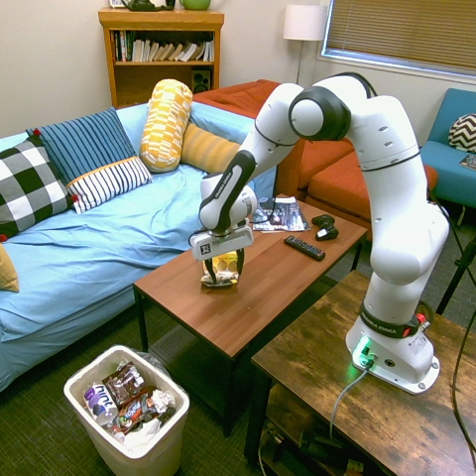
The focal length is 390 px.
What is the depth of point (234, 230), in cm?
119.8
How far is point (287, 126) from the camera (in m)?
0.856
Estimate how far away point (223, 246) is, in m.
1.214
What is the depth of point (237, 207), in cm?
104.2
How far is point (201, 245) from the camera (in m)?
1.185
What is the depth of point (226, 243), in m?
1.214
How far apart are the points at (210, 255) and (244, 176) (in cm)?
35.2
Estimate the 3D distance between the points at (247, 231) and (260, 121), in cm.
41.4
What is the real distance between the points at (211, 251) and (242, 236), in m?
0.109
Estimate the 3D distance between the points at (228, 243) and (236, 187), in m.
0.300
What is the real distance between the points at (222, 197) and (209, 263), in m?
0.300
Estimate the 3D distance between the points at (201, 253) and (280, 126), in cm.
47.8
